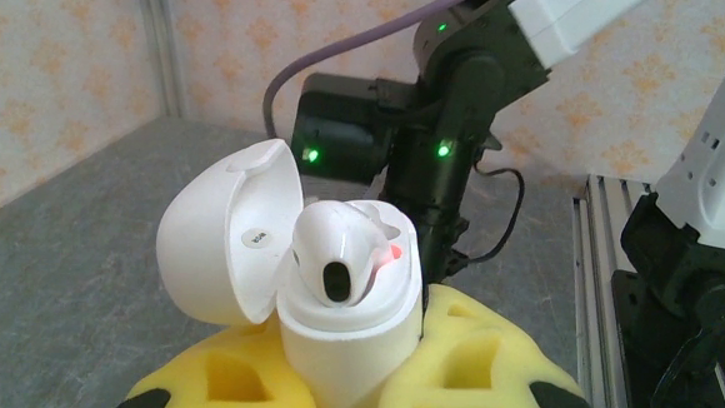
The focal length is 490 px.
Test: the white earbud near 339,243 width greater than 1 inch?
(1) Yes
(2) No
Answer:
(2)
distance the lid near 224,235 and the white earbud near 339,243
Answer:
0.6 inches.
